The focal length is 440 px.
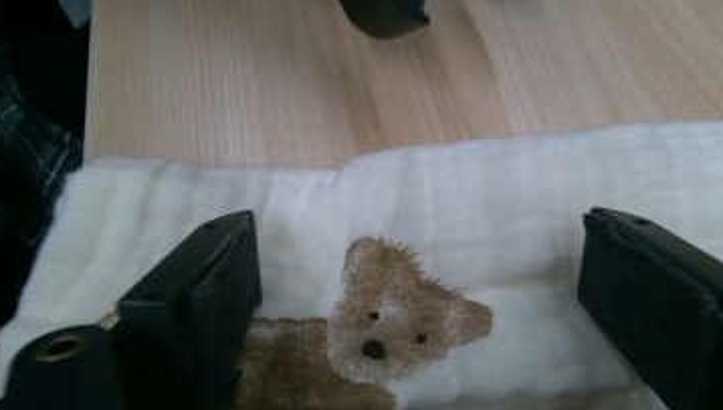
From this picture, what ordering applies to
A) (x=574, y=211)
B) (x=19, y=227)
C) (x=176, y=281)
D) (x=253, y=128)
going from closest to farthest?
(x=176, y=281), (x=574, y=211), (x=253, y=128), (x=19, y=227)

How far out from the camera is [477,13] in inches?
5.61

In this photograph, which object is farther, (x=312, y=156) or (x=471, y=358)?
(x=312, y=156)

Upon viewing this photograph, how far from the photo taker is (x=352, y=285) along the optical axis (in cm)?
10.4

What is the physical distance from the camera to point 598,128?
4.75 inches

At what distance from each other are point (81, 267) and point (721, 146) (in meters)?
0.164

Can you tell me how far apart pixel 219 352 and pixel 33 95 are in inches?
8.39

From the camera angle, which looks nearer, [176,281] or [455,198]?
[176,281]

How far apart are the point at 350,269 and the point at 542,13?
0.105 m

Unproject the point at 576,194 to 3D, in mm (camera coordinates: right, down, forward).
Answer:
(56, -3, 111)

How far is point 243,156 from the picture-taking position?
5.09 inches

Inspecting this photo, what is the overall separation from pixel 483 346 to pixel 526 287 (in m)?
0.018

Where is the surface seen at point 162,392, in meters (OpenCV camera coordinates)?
(-0.028, 0.026, 0.062)

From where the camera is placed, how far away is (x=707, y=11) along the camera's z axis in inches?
5.28

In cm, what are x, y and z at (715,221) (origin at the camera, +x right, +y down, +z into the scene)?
(9.1, 0.4, 10.7)

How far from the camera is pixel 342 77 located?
0.137 meters

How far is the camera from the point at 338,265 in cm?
11.0

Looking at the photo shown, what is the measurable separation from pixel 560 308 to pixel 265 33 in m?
0.123

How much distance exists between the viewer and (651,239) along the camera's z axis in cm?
6.9

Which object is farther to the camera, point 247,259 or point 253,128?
point 253,128

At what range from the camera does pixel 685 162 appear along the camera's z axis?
0.373ft

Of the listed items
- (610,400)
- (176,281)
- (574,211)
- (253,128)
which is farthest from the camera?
(253,128)
